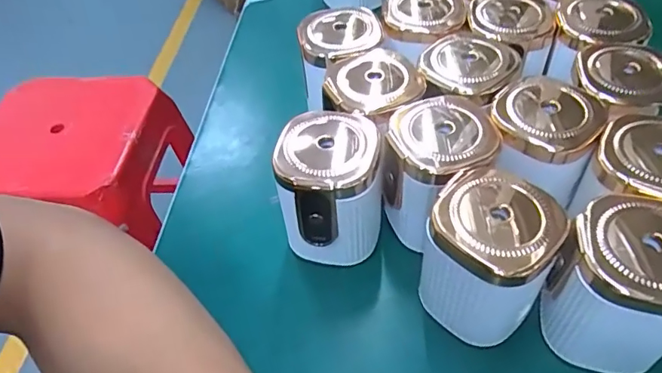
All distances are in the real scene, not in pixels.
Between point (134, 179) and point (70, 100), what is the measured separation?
0.161 m

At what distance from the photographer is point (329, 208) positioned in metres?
0.260

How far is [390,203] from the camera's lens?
290 mm

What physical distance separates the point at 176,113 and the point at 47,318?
2.291 feet

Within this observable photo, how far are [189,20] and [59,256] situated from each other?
2058 mm

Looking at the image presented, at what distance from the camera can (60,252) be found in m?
0.234

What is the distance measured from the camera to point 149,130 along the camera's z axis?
2.748 feet

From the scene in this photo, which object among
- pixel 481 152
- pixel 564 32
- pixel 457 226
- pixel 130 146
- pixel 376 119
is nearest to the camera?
pixel 457 226

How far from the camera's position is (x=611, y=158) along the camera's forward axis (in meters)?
0.256

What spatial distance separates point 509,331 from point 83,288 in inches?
8.22

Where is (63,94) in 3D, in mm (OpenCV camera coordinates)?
(-442, -153, 836)

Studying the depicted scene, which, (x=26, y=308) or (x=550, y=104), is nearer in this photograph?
(x=26, y=308)

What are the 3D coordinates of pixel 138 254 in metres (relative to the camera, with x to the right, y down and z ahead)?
(-0.095, 0.033, 0.251)

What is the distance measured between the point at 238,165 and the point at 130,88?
56.5 centimetres

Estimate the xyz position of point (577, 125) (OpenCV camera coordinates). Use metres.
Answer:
(0.128, -0.031, 0.262)

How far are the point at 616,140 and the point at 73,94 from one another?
81.8cm

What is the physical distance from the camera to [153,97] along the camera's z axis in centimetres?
84.4

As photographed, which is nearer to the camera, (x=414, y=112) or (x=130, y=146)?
(x=414, y=112)

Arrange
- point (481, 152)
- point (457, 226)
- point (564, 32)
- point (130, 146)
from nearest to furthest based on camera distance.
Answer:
1. point (457, 226)
2. point (481, 152)
3. point (564, 32)
4. point (130, 146)

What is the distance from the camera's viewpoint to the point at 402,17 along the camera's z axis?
1.213 feet

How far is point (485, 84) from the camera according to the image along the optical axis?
0.954 ft

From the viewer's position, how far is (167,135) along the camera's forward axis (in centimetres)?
89.9

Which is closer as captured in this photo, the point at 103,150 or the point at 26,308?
the point at 26,308
